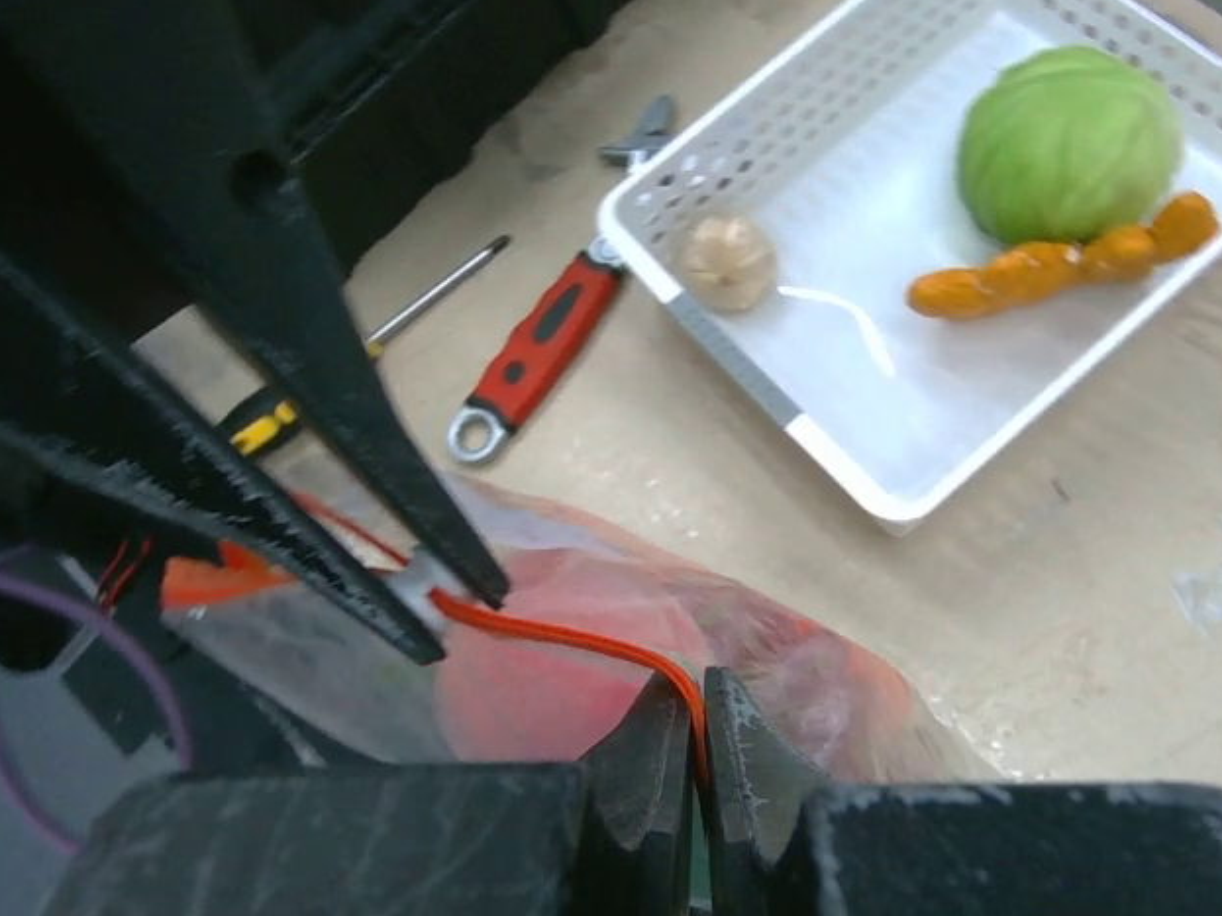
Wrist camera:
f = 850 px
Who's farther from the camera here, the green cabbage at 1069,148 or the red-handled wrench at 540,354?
That would be the red-handled wrench.

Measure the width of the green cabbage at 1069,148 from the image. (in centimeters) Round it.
Probably around 10 cm.

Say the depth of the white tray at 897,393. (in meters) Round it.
Maybe 0.43 m.

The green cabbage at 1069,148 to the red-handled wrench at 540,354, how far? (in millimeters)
My estimate is 277 mm.

